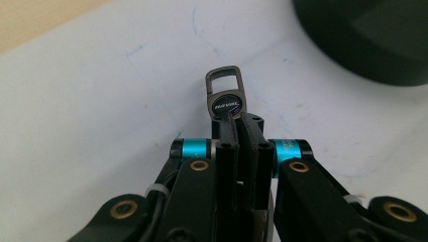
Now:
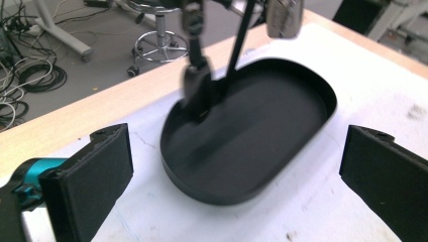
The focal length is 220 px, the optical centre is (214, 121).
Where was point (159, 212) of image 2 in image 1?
[305, 85]
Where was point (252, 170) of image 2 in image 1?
out of view
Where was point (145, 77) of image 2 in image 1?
out of view
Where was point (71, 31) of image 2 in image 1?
out of view
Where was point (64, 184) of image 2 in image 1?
on the gripper
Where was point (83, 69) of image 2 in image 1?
out of view
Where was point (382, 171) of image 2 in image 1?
on the gripper
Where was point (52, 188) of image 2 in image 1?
on the gripper
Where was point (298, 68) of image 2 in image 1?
out of view
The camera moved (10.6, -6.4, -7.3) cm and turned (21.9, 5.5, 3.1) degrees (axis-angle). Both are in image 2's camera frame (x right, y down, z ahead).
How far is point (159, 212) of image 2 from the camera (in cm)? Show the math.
In image 1: (305, 85)
Lens distortion: small
Corrected for the turn = (305, 85) rotated by (-21.9, -5.5, -3.1) degrees = (282, 166)
Shift in x = 282 - 159 = 123 px
Pixels from centre = 282 - 214 = 68 px
Depth = (focal length × move right - pixels from centre × move ahead) / shift = (220 × 10.6 - 68 × (-7.3)) / 123 = (2332 - (-496.4)) / 123 = 2828.4 / 123 = 23.0 cm
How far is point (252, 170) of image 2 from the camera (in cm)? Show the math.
In image 1: out of view, so can't triangulate
Depth by eye ≈ 27.3 cm
